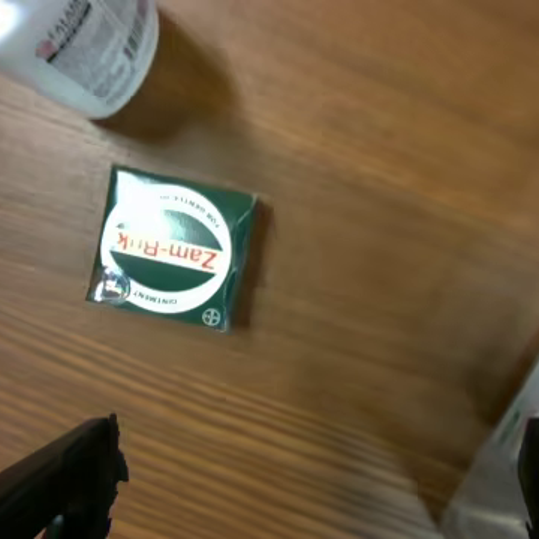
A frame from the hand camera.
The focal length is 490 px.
Quick one: gripper-relative move to the bottle, all three components, in centimetres?
Left by 8.2 centimetres, up by 6.9 centimetres and forward by 10.4 centimetres
hand lined up w/ the green Zam box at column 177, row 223 to within 3 centimetres? Answer yes or no.
No
how far ahead along the gripper direction is the green Zam box
(in centimetres)
12.4 centimetres
